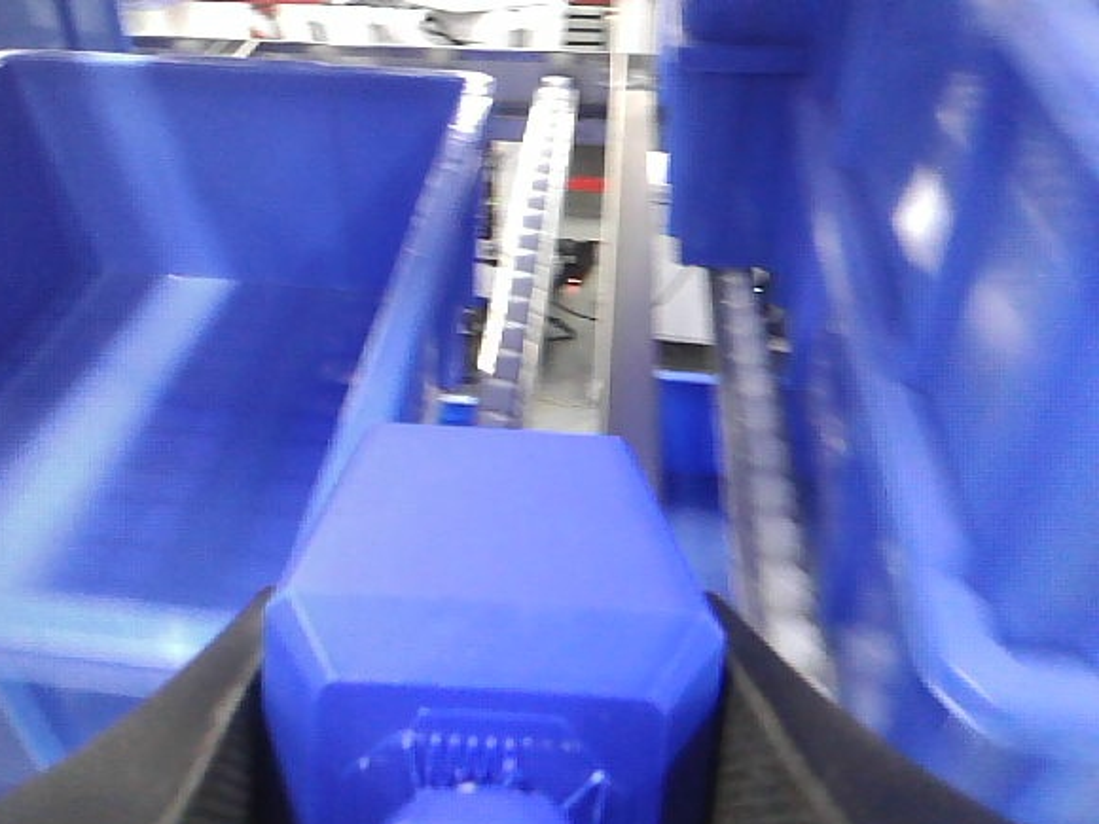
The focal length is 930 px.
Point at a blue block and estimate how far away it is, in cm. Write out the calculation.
Pixel: (493, 644)
Edge pixels: (266, 667), (720, 667)
Span in pixels = 720 - 266 = 454 px
Actual span ~ 4.4 cm
Distance from the camera = focal length * actual span / span in pixels = 930 * 4.4 / 454 = 9.0 cm
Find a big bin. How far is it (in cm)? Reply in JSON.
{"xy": [173, 379], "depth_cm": 62.7}
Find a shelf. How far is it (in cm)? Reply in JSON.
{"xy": [527, 230], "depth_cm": 80.3}
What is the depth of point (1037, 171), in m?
0.279
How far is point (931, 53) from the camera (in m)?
0.387
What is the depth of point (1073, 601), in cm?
26.2
